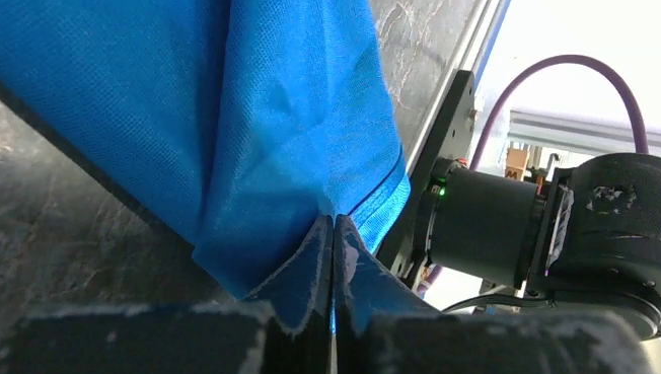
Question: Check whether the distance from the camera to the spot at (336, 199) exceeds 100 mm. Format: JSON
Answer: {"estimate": true}

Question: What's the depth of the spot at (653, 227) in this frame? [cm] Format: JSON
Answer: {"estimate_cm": 19}

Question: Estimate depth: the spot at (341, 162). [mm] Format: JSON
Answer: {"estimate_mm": 150}

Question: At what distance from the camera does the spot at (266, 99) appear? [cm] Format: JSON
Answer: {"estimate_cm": 11}

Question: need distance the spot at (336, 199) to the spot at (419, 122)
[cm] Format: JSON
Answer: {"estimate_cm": 12}

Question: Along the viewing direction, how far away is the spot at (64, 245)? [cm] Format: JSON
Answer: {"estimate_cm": 8}

